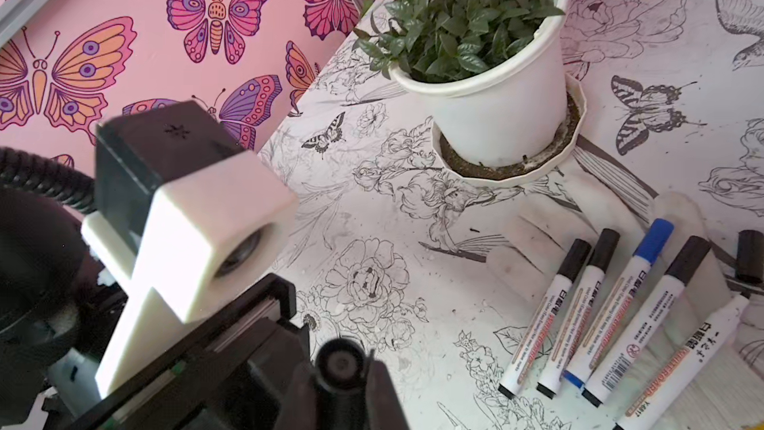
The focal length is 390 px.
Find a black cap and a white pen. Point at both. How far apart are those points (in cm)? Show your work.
Black cap: pixel (682, 269), depth ≈ 27.8 cm
White pen: pixel (532, 341), depth ≈ 31.4 cm
Gap across the image ≈ 10.9 cm
Depth gap = 31.4 - 27.8 = 3.6 cm
Total distance = √(gap across the image² + depth gap²) = √(10.9² + 3.6²) = 11.5 cm
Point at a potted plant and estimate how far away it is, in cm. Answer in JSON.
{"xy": [467, 46], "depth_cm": 33.4}
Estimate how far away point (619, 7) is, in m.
0.459
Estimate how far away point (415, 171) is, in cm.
49.8
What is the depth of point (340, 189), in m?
0.553
